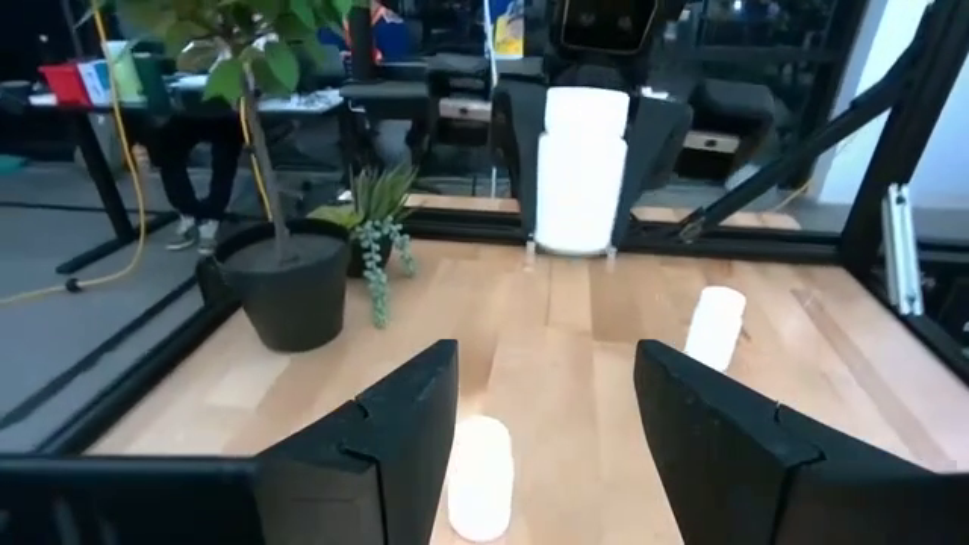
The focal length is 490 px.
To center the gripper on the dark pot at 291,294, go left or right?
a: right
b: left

b

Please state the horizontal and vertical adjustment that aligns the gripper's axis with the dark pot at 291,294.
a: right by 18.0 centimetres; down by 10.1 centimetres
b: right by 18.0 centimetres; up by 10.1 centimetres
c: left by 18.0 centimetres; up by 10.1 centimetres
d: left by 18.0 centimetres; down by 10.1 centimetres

d

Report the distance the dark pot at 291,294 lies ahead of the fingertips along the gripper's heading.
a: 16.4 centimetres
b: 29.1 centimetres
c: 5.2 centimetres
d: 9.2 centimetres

b

